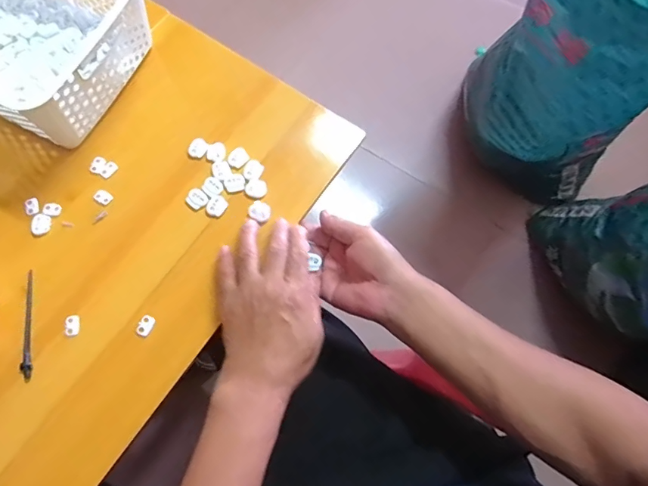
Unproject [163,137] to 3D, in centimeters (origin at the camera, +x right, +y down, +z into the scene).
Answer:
(-18.3, -12.0, 49.9)

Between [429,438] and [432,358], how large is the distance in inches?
4.47

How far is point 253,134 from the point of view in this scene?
1.657ft

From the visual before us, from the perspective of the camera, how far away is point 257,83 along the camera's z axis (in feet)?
1.700

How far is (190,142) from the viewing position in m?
0.499

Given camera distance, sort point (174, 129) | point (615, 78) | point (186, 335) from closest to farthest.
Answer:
point (186, 335)
point (174, 129)
point (615, 78)

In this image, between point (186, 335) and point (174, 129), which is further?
point (174, 129)

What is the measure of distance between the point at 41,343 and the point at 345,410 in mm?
305

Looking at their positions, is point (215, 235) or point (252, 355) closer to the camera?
point (252, 355)

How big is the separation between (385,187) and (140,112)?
0.721m

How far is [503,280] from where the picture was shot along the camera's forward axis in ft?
3.671

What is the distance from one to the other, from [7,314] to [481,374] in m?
0.437

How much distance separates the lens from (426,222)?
1.138 meters

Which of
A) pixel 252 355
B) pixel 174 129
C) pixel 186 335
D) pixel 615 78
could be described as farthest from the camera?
pixel 615 78

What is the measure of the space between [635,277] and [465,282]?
38.5 cm

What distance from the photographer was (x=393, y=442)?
48.6cm

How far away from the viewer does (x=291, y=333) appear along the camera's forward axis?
0.404 m

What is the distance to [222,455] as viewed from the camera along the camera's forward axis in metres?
0.371

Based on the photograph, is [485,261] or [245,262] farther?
[485,261]

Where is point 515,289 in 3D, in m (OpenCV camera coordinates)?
(0.415, 0.097, 1.113)

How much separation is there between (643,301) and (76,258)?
82.0cm

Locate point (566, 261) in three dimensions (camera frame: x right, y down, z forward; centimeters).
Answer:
(45.3, 3.1, 96.2)

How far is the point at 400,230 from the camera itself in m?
1.168
